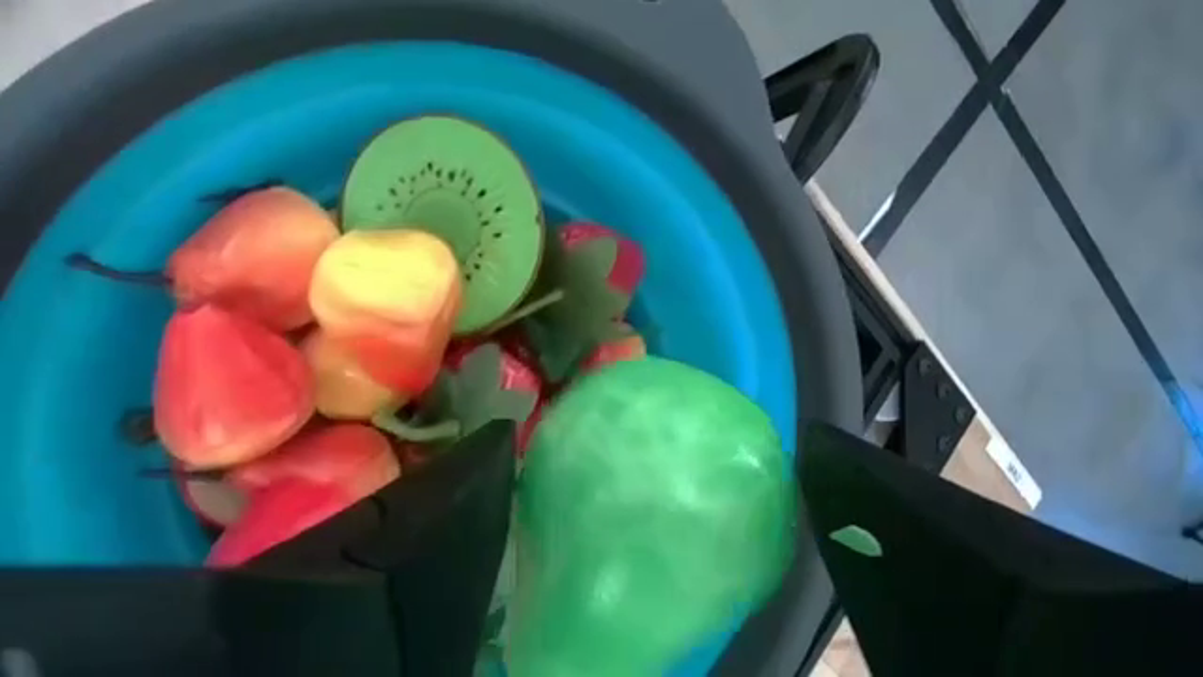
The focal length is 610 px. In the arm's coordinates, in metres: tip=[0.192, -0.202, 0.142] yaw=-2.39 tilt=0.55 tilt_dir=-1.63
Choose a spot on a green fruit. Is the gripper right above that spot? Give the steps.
Green fruit: pixel (647, 508)
Spot straight below the gripper: (662, 444)
Error right in the picture: about -0.008 m
Error up in the picture: about -0.007 m
Picture right, in the arm's axes = (cos(yaw), sin(yaw)) = (cos(-2.39), sin(-2.39)) = (-0.731, -0.683)
Picture up, in the arm's axes = (-sin(yaw), cos(yaw)) = (0.683, -0.731)
Move = error right * picture right + error up * picture up = -0.008 * (-0.731, -0.683) + (-0.007) * (0.683, -0.731) = (0.001, 0.011) m
Goal = tip + move = (0.192, -0.202) + (0.001, 0.011) = (0.193, -0.191) m
Distance to move = sqrt(0.001^2 + 0.011^2) = 0.011 m
Lined up (within 0.02 m)? 0.011 < 0.02, so yes
